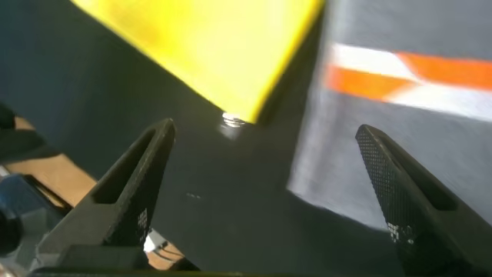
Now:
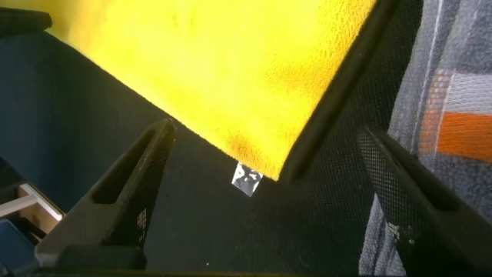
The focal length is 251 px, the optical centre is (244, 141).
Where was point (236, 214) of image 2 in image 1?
[224, 153]
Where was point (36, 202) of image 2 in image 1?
hidden
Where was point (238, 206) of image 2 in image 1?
[226, 147]
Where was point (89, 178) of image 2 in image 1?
[106, 131]
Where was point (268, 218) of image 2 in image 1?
[247, 154]
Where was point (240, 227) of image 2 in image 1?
[226, 163]
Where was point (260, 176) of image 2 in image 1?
[244, 123]
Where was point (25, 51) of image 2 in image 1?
[65, 26]
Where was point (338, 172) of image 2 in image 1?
[295, 118]
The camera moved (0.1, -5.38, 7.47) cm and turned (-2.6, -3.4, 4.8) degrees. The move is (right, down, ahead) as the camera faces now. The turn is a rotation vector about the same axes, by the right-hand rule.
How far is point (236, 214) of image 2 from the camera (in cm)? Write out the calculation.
Same point in image 1: (224, 153)
Lens distortion: small
Corrected for the turn = (224, 153) rotated by (2.6, 3.4, -4.8) degrees = (240, 143)
Shift in y = 143 - 214 = -71 px
Pixels from centre = 143 - 141 = 2 px
Depth = (focal length * move down - pixels from centre * move ahead) / shift = (251 * (-5.38) - 2 * 7.47) / (-71) = (-1350.38 - 14.94) / (-71) = -1365.32 / (-71) = 19.2 cm
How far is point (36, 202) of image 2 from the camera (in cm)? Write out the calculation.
Same point in image 1: hidden, so can't triangulate
Depth by eye: about 189.4 cm
